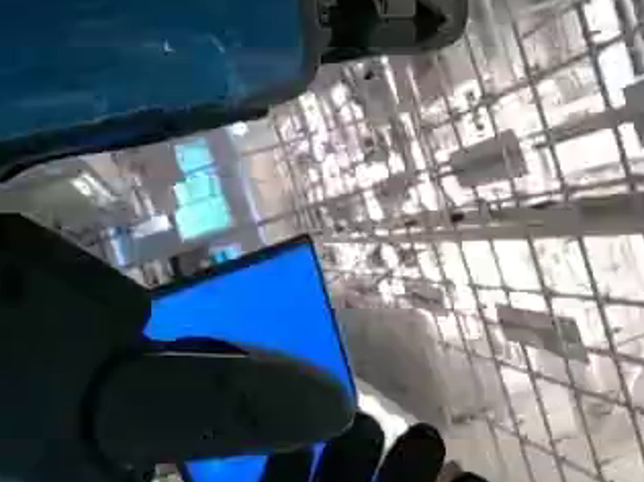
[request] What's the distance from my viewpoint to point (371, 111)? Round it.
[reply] The distance between the lens and point (371, 111) is 563 cm.
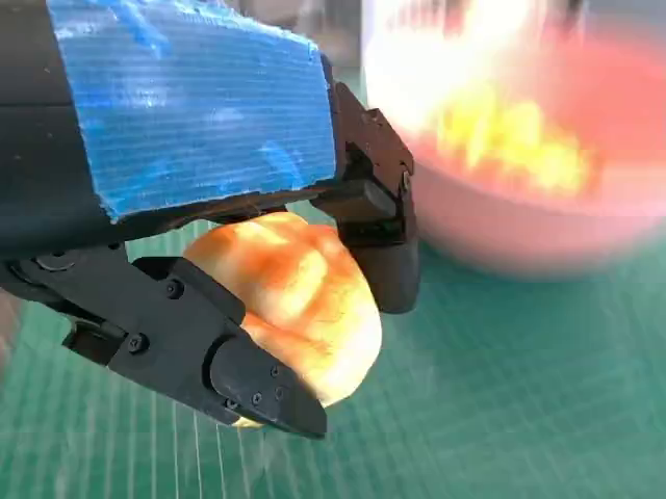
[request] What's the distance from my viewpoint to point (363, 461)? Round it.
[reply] The distance between the lens and point (363, 461) is 18 cm.
